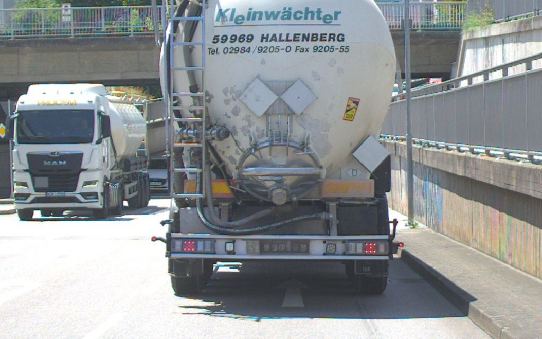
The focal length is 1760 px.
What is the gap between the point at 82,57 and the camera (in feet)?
242

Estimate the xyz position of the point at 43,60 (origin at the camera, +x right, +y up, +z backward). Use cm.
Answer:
(-945, 448, -7366)

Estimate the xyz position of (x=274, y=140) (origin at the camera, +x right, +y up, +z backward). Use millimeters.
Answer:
(39, 293, -17887)

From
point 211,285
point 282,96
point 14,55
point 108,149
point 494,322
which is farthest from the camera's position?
point 14,55

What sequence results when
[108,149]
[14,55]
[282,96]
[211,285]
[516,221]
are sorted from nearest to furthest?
[282,96]
[211,285]
[516,221]
[108,149]
[14,55]

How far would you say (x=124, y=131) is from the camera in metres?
50.2

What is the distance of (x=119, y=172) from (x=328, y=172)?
3312 cm

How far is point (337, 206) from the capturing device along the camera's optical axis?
20737 millimetres

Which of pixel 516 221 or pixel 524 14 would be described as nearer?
pixel 516 221

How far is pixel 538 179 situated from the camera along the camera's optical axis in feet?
69.0

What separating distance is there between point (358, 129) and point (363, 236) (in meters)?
1.09

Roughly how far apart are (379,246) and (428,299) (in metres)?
2.54

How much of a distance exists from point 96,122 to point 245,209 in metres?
32.0

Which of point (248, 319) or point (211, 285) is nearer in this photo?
point (248, 319)

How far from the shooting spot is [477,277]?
2161 centimetres

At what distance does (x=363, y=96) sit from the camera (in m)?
18.1

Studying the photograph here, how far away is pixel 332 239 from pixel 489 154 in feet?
35.7

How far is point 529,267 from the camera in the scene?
74.9 feet

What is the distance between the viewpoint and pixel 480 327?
16514 mm

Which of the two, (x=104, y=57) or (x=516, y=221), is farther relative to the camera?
(x=104, y=57)

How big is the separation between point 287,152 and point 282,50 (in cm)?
103

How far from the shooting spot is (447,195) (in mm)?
36778

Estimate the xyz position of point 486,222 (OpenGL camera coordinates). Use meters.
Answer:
(3.47, -0.84, -28.21)
